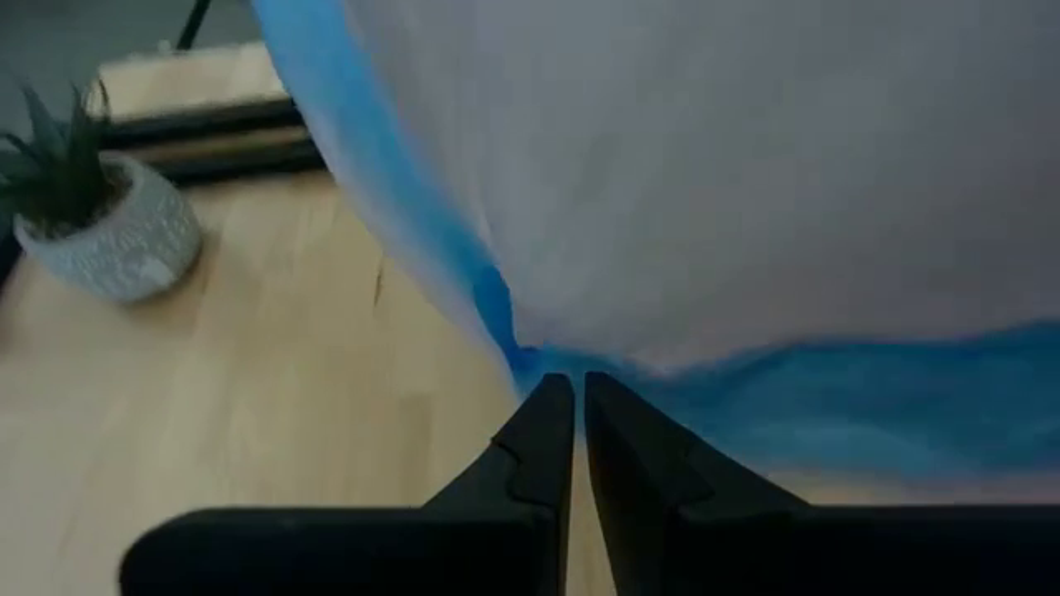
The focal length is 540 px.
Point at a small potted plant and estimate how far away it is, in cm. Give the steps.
Pixel: (101, 216)
Edge pixels: (28, 254), (129, 158)
Size in the image = √((129 - 28)² + (254 - 158)²) = 139 px
Actual size ≈ 8.5 cm
Distance = focal length · actual size / size in the image = 540 · 8.5 / 139 = 33.0 cm
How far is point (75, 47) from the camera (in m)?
2.26
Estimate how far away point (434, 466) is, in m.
0.30
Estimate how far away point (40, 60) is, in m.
2.24
